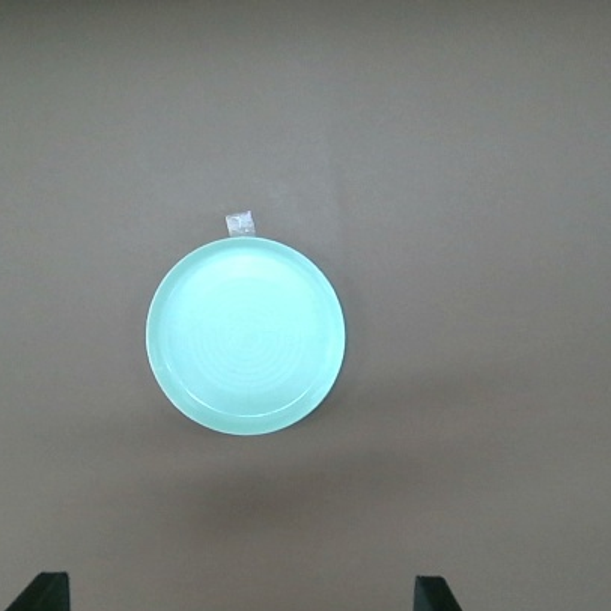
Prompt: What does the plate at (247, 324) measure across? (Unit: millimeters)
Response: Approximately 187mm.

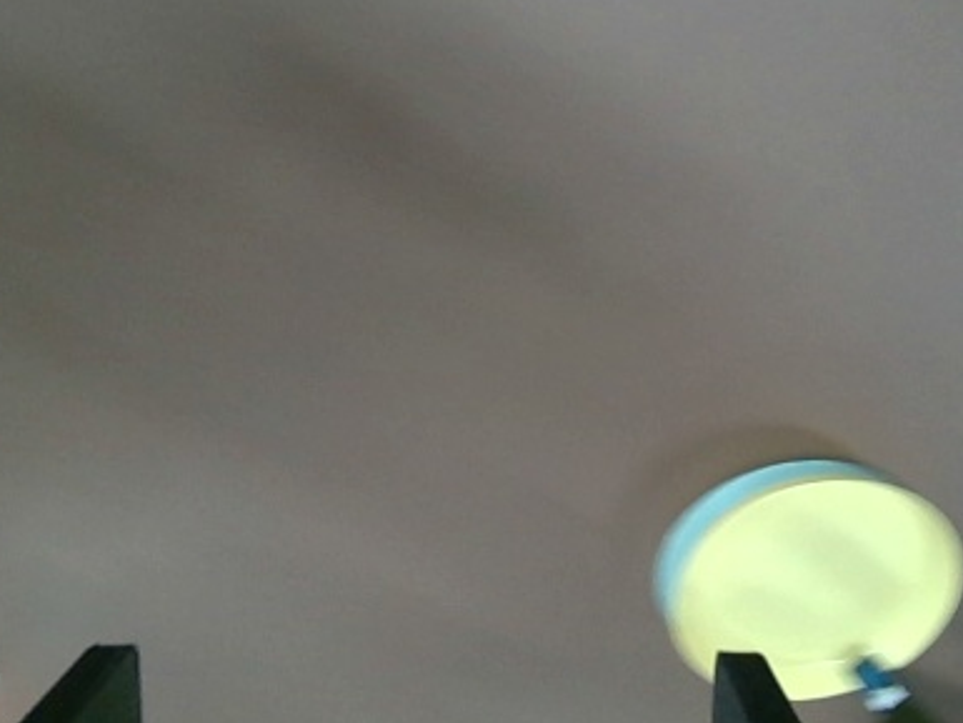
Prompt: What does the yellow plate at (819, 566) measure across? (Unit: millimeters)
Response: Approximately 197mm.

